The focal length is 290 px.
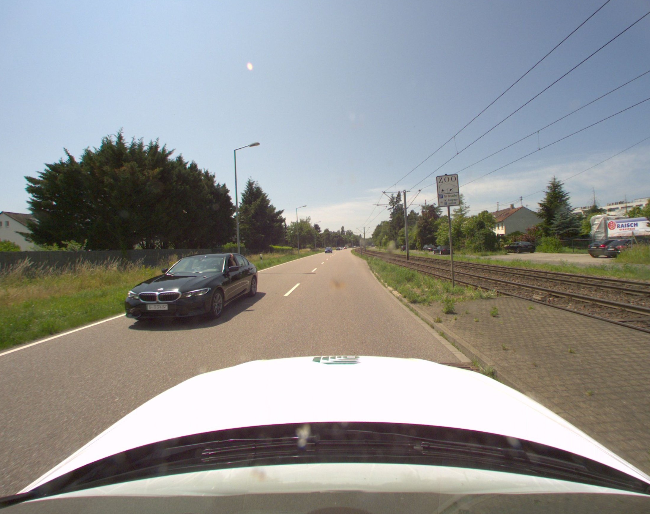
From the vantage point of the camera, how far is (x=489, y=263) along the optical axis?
20.2 m

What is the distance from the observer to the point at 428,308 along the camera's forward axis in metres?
6.66

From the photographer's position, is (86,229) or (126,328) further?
(86,229)

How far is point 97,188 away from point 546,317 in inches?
1107

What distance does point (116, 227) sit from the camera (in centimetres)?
2148

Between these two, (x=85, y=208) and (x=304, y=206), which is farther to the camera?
(x=304, y=206)

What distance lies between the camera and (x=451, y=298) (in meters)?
7.19

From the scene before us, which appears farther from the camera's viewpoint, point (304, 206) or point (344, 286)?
point (304, 206)

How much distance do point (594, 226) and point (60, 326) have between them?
153 feet

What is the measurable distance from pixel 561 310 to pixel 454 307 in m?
2.26

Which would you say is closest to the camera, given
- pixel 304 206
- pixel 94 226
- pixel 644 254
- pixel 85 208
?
pixel 644 254

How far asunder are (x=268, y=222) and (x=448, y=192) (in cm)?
5300

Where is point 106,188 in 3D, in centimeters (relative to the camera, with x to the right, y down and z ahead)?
(-1687, -528, 2259)

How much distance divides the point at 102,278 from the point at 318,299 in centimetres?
988

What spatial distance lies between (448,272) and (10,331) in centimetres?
1690

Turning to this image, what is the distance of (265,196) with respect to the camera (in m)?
56.3

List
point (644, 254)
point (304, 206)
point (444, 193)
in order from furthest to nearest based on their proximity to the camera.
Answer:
1. point (304, 206)
2. point (644, 254)
3. point (444, 193)

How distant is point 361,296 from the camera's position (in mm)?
9015

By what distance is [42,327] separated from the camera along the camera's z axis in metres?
5.85

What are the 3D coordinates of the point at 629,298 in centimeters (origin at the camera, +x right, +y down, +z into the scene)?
(809, 107, 747)

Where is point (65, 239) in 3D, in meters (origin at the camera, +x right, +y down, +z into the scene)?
(-19.52, -1.35, 22.25)

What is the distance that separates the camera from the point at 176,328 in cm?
600

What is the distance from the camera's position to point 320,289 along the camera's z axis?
10754 millimetres
